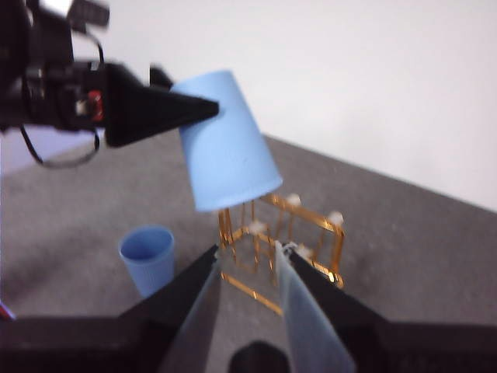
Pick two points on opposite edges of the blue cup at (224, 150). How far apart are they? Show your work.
Real size: about 10.2 cm
Edges: (199, 75), (242, 202)
Apparent size = sqrt((242 - 199)^2 + (202 - 75)^2) = 134 px
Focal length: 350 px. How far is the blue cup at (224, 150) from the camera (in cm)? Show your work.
Distance = focal length * real size / apparent size = 350 * 10.2 / 134 = 26.6 cm
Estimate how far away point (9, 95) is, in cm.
24.3
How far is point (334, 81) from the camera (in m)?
0.861
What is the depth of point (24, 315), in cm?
55.2
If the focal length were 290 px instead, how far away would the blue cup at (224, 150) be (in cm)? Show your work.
Distance = focal length * real size / apparent size = 290 * 10.2 / 134 = 22.1 cm
